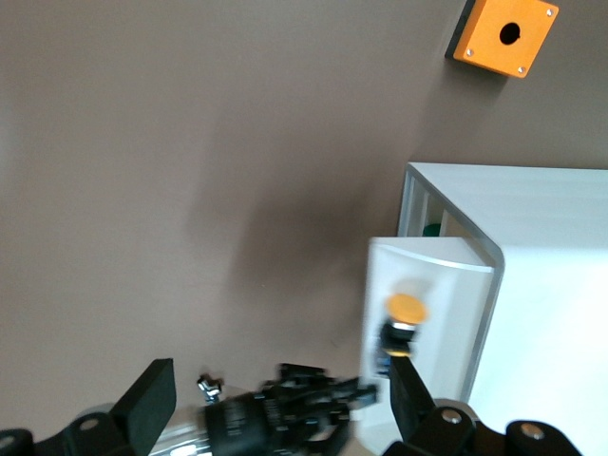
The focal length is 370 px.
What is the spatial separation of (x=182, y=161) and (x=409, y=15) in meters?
0.346

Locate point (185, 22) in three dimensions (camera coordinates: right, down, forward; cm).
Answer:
(-14.6, -25.0, 44.0)

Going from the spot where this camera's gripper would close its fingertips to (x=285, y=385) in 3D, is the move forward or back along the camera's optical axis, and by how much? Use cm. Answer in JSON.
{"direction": "forward", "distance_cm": 17.1}

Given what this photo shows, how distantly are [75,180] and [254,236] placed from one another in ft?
0.883

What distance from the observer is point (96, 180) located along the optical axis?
527mm

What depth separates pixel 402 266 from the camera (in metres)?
0.314

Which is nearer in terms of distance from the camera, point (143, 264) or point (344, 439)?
point (344, 439)

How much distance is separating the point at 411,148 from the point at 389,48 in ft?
0.431

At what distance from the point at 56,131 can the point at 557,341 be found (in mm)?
624

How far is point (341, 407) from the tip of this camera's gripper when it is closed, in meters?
0.188

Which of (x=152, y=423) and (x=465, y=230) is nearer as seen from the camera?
(x=152, y=423)

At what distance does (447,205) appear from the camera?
0.372 m

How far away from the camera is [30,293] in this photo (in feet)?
2.013

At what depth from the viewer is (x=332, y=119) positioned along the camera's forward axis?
489 millimetres

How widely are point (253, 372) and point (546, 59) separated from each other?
668 millimetres

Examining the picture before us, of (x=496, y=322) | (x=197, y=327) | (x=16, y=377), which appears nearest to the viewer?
(x=496, y=322)

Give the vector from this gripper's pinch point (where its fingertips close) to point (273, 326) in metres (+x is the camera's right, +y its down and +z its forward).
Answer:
(-0.047, 0.109, 0.475)

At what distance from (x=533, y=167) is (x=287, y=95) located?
35.2 cm

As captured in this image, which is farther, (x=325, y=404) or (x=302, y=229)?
(x=302, y=229)

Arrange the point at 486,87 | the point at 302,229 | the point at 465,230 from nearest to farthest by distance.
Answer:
the point at 465,230
the point at 486,87
the point at 302,229

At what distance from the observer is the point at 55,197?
53.9cm

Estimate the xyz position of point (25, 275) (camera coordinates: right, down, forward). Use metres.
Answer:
(-0.462, 0.075, 0.598)

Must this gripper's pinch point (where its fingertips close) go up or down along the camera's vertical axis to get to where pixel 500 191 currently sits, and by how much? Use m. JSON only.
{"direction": "up", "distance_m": 0.101}

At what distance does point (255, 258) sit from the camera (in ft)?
1.908

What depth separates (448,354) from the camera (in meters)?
0.325

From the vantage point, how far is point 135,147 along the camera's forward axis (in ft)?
1.662

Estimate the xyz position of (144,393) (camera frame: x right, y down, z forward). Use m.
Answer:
(-0.054, 0.055, 0.122)
